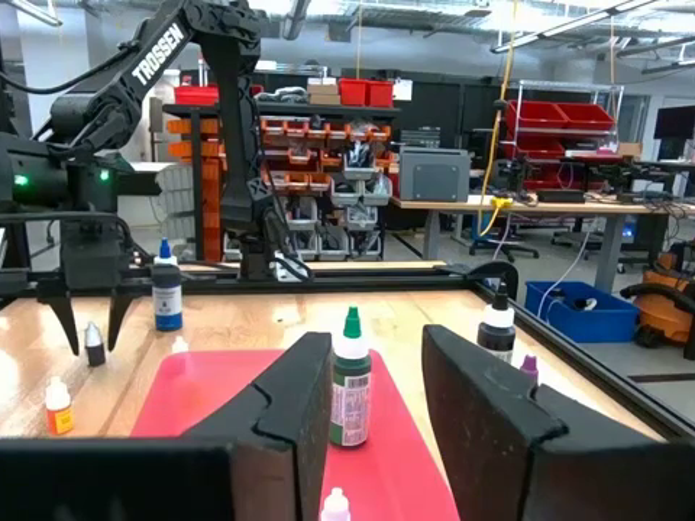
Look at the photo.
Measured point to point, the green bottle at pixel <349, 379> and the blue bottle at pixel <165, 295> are 0.32 m apart.
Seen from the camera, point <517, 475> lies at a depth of 0.06 m.
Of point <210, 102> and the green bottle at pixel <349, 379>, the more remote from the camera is point <210, 102>.
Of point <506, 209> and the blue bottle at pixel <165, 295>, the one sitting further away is point <506, 209>.
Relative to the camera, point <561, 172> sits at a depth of 3.44 m.
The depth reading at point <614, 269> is 2.88 m.
